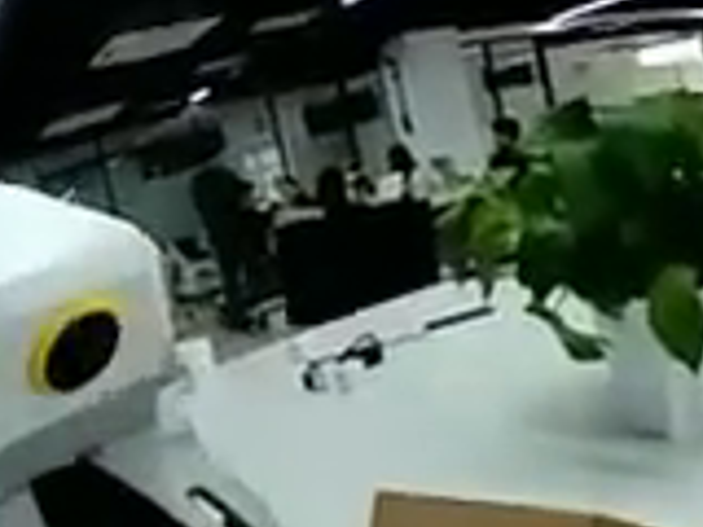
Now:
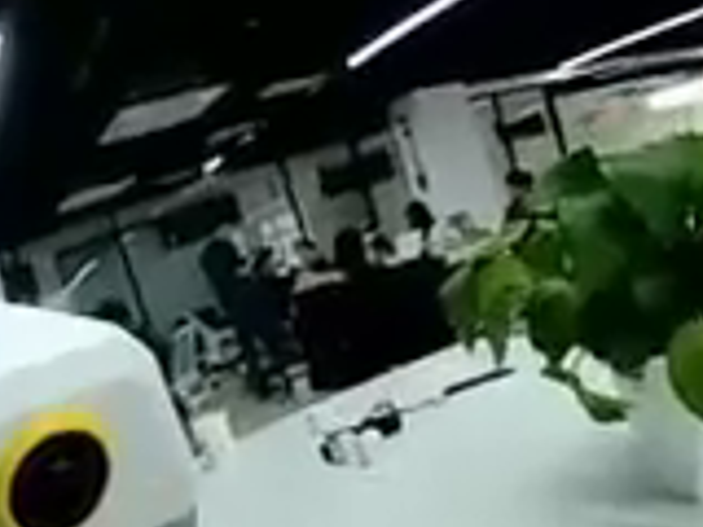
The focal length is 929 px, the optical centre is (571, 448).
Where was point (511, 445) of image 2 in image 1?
[490, 381]
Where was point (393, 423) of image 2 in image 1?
[375, 355]
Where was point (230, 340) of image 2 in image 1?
[209, 271]
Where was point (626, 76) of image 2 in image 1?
[618, 32]
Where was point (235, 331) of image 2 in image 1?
[215, 262]
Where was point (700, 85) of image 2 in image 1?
[692, 45]
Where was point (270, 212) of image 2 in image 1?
[254, 147]
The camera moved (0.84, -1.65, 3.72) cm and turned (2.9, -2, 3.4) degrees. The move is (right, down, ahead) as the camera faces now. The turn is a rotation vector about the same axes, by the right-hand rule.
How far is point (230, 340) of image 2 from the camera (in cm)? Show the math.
Same point in image 1: (209, 271)
Lens distortion: too large to triangulate
Depth by eye ≈ 556.7 cm
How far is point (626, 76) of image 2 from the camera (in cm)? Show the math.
Same point in image 1: (618, 32)
Lens distortion: too large to triangulate
Depth by eye ≈ 549.0 cm
